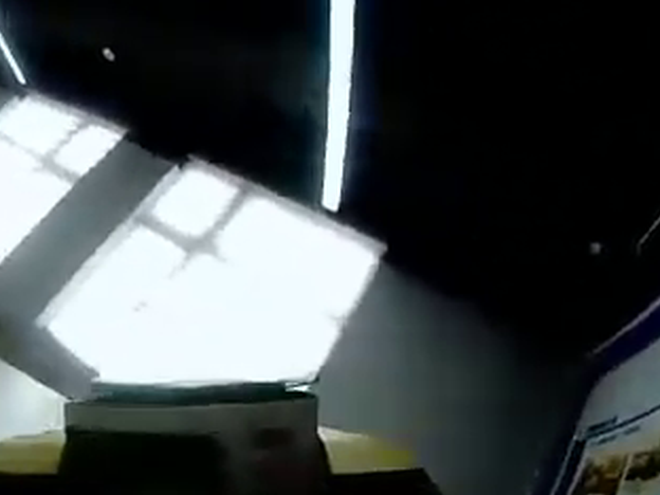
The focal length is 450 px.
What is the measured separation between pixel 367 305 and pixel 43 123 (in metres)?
3.583

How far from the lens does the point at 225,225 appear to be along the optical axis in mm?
3106

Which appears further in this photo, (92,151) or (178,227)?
(92,151)

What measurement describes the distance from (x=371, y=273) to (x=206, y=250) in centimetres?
112.8

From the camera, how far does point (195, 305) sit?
276.8 cm

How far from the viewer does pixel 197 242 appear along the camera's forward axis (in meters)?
3.021

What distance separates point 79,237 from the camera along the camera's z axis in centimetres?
299.7

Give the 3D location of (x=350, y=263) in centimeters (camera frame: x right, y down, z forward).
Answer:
(13.4, 10.4, 296.0)

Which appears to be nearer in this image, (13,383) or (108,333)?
(13,383)

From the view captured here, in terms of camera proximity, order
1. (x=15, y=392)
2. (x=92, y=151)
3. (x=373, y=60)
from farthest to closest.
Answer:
(x=92, y=151) → (x=373, y=60) → (x=15, y=392)

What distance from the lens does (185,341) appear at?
2628mm

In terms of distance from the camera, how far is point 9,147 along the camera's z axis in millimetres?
3523

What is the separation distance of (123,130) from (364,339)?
9.256 feet

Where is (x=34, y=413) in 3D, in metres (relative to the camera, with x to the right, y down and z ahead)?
(-0.776, 0.479, 0.976)

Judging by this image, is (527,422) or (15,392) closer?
(15,392)

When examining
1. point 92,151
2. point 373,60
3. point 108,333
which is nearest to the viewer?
point 373,60

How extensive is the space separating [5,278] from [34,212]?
651 mm

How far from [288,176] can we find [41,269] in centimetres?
201.6

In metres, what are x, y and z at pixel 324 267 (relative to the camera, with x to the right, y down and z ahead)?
(-0.034, 0.131, 2.943)

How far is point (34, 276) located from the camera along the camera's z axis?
277.7 centimetres

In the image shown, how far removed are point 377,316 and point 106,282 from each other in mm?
1843

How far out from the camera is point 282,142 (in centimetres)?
314.4

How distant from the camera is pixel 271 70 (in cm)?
265.2
